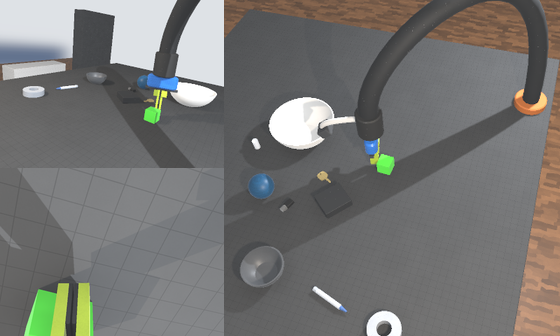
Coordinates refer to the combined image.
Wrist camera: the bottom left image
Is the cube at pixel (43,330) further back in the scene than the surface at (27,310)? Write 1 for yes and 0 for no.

0

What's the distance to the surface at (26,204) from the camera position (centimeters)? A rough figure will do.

13

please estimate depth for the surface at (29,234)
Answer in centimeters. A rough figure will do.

14

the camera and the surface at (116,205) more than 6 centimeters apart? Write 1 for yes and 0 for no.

1

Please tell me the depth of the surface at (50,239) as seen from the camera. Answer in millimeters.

145

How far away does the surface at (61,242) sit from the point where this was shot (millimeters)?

146

